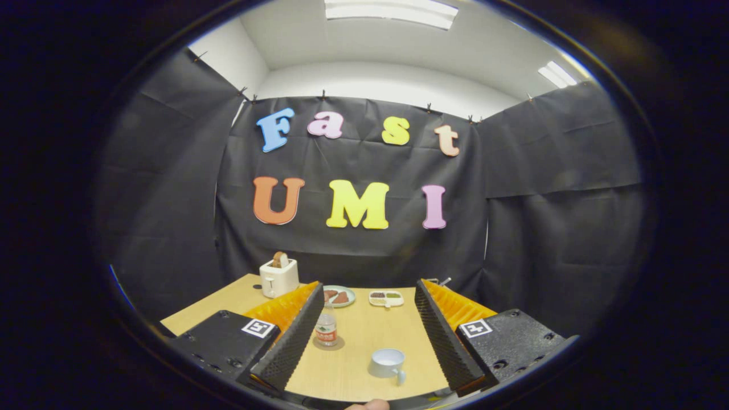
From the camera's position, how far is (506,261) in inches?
36.80

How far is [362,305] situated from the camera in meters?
0.715

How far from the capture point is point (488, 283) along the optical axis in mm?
1030

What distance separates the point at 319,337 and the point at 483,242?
1.214m

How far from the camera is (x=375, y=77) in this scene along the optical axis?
114.7 cm

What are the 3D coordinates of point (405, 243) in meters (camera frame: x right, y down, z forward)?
(0.214, 0.211, 1.069)

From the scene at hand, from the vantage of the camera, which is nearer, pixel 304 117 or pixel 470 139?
pixel 304 117

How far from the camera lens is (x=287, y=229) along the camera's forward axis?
97.1cm

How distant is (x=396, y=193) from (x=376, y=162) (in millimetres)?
253

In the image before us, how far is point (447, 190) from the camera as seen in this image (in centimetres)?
113.5

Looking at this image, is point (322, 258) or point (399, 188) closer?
point (322, 258)

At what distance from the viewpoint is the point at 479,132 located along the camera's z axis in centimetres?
122.1

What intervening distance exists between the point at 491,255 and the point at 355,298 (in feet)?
3.199

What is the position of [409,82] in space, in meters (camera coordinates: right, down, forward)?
(0.341, -1.252, 1.179)

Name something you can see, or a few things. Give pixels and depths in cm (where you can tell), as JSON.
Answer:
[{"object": "white toaster", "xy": [278, 277], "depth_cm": 64.8}, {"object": "pale mug-like cup", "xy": [386, 363]}, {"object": "white divided dish", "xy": [386, 298], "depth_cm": 78.1}, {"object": "round plate", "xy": [339, 295], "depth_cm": 74.0}, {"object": "round brown coaster", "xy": [340, 343], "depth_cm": 43.1}, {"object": "wooden table", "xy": [364, 330], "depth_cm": 52.1}]

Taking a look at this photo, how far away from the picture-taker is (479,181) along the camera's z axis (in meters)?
1.171

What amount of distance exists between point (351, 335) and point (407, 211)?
818 mm

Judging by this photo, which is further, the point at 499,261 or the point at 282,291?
the point at 499,261
